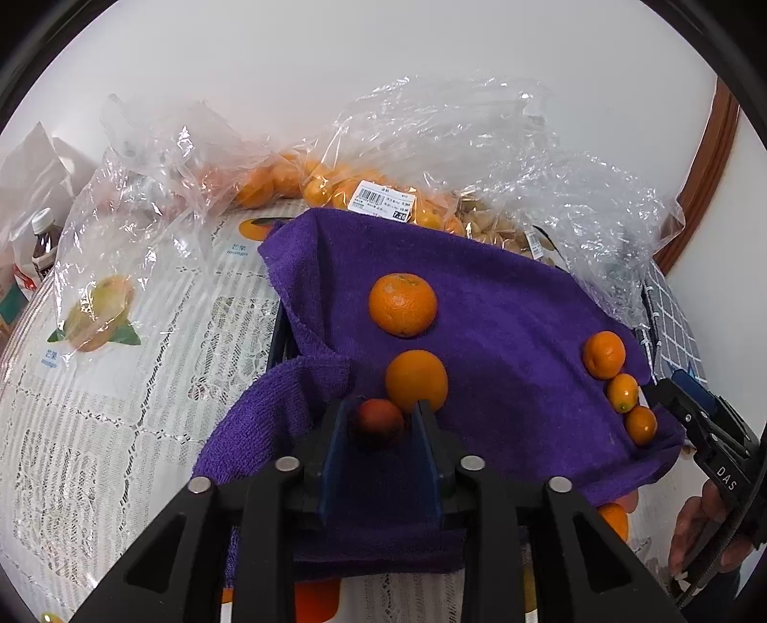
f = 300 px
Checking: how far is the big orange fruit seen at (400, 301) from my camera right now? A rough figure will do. 17 centimetres.
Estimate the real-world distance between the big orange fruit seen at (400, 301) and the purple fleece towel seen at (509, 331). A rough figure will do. 11 centimetres.
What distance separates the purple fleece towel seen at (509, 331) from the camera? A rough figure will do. 22 centimetres.
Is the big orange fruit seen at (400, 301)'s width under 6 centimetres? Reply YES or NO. YES.
